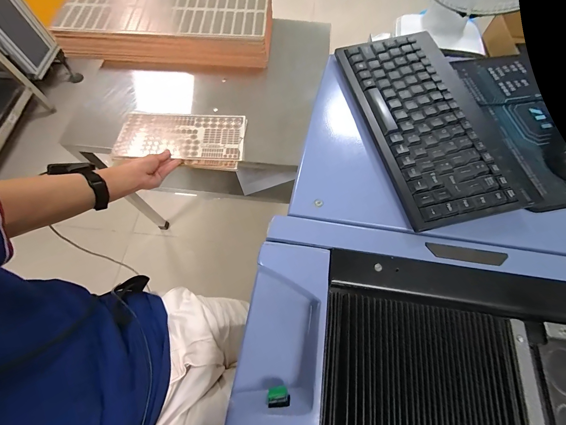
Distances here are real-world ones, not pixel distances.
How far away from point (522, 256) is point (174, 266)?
1.253 meters

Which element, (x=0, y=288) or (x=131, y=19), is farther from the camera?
(x=131, y=19)

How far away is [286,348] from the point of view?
0.270 meters

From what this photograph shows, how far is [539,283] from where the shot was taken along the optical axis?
0.269 meters

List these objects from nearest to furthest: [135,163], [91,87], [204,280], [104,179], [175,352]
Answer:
[175,352] < [104,179] < [135,163] < [204,280] < [91,87]

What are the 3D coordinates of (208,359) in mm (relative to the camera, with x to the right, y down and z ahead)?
(-117, 232, 405)

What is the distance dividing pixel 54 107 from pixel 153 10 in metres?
1.171

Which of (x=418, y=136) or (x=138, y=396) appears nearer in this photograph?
(x=418, y=136)

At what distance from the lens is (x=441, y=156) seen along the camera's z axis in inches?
11.98

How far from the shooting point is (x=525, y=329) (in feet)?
0.831

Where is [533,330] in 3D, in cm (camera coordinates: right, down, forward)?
(25.0, 11.7, 25.6)

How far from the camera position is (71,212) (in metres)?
0.430

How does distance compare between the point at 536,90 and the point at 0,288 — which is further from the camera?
the point at 536,90

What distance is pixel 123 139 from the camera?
0.645 m

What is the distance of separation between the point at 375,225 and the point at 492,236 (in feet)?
0.427

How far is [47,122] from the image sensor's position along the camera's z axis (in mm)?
1526

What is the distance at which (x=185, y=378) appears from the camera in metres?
0.397

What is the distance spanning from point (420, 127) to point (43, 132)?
202.8 centimetres

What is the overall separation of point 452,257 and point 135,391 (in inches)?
17.45

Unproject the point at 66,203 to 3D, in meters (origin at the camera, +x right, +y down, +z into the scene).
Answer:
(-0.348, -0.015, 0.413)

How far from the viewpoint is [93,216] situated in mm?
1137

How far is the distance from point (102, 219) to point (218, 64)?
2.858 feet

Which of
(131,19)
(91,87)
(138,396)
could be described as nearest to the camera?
(138,396)
